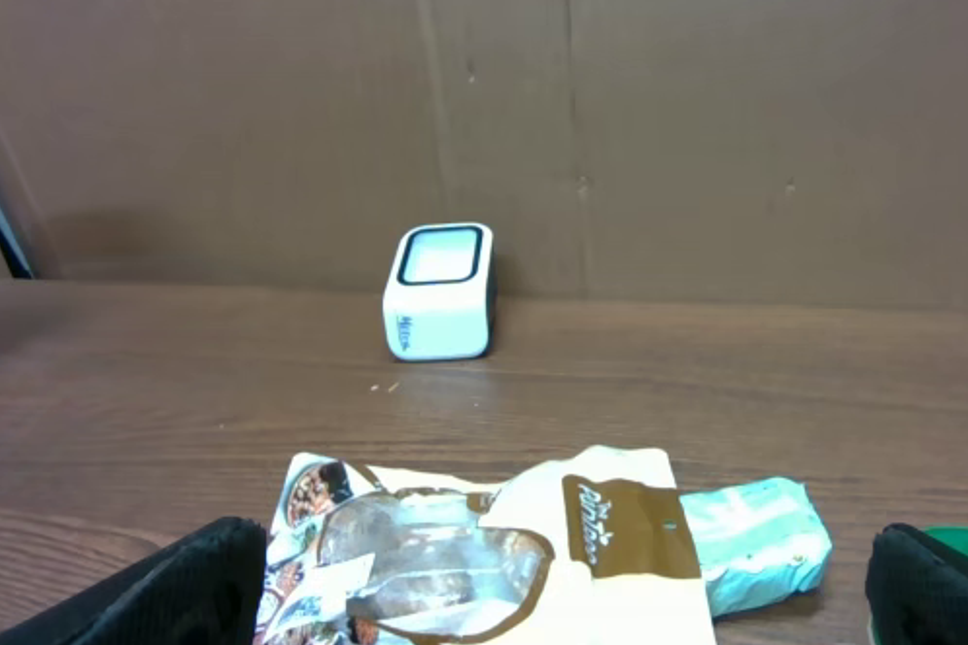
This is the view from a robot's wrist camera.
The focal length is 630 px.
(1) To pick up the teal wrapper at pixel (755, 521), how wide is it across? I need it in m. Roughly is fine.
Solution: 0.06 m
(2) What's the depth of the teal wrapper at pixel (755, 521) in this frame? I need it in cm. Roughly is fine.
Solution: 31 cm
